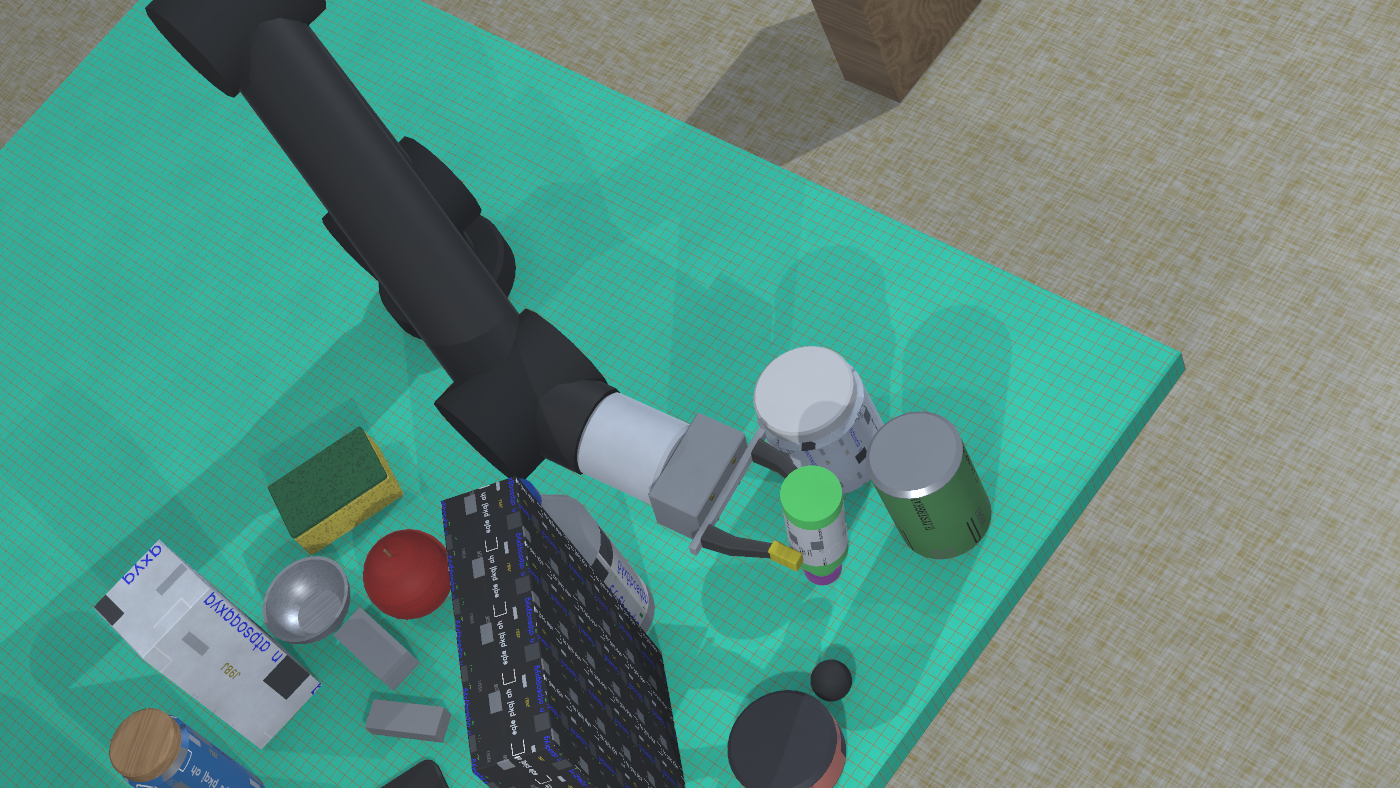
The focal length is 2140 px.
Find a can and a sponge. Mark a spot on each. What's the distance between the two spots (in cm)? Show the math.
Can: at (786, 743), depth ≈ 158.6 cm
Sponge: at (335, 491), depth ≈ 184.2 cm
Difference in the image plane ≈ 41.6 cm
Depth difference = 184.2 - 158.6 = 25.6 cm
Distance = sqrt(difference in the image plane^2 + depth difference^2) = sqrt(41.6^2 + 25.6^2) = 48.8 cm
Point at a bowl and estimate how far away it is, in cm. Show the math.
Location: (307, 600)
Edge pixels: (307, 557), (307, 643)
Span in pixels = 643 - 557 = 86 px
Physical span ≈ 7.3 cm
Distance from the camera = focal length * physical span / span in pixels = 2140 * 7.3 / 86 = 181.7 cm
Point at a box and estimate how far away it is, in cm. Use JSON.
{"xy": [550, 656], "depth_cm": 139.9}
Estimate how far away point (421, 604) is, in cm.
175.1
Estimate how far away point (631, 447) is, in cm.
162.0
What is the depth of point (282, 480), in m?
1.87
